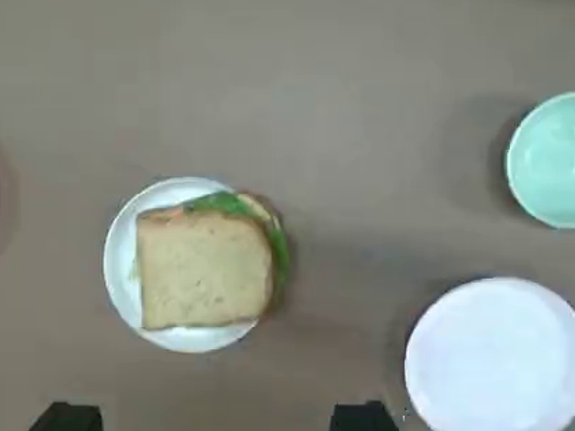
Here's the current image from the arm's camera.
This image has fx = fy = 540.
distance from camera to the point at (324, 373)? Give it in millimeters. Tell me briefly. I'd estimate 578 mm.
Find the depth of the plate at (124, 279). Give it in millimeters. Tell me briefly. Around 569 mm.
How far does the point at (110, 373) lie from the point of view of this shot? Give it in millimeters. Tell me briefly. The camera is 592 mm from the point at (110, 373).
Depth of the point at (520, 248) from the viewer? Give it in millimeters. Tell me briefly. 557 mm.
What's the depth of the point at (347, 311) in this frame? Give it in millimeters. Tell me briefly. It's 572 mm away.
